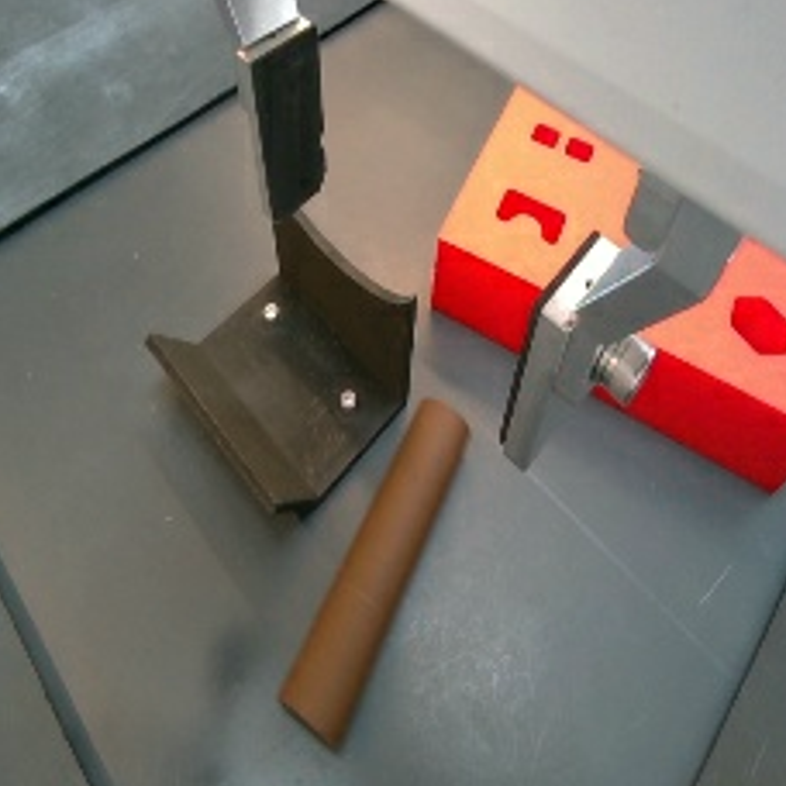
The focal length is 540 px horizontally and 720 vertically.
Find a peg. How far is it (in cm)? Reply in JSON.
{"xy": [380, 570], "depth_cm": 27.3}
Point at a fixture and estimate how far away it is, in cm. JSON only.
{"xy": [291, 374], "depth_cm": 34.4}
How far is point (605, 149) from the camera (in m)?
0.379
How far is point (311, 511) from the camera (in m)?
0.311
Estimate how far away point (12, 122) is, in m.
0.401
